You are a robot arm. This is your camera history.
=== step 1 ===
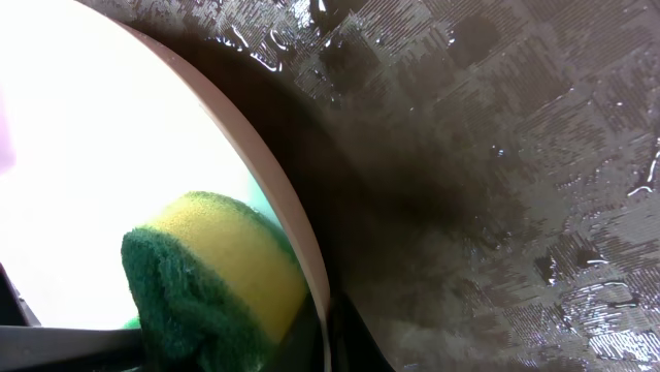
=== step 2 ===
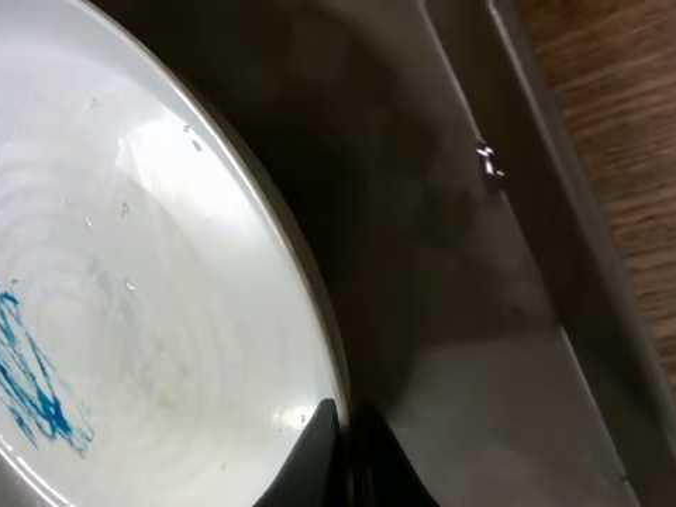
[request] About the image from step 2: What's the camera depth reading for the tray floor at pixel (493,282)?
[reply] 99 millimetres
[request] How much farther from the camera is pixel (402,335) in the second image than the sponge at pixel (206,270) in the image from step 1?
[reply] 29 millimetres
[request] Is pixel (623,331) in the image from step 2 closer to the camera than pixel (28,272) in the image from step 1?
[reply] Yep
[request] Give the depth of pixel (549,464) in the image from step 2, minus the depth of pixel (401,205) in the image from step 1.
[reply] 24 millimetres
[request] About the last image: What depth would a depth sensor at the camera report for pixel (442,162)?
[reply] 96 millimetres
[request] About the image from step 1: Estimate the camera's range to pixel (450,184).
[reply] 74 millimetres
